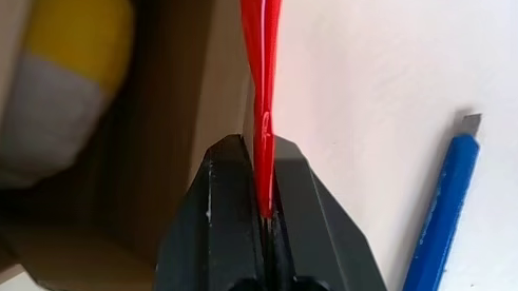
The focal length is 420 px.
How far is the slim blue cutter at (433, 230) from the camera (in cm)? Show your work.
Physical size: about 1.4 cm
Endpoints: (422, 227), (452, 236)
Size in pixels = sqrt((452 - 422)^2 + (236 - 227)^2) = 31 px
Distance = focal length * physical size / size in pixels = 420 * 1.4 / 31 = 19.0 cm
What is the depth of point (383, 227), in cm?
18.9
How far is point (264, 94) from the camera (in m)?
0.067
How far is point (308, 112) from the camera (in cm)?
19.1
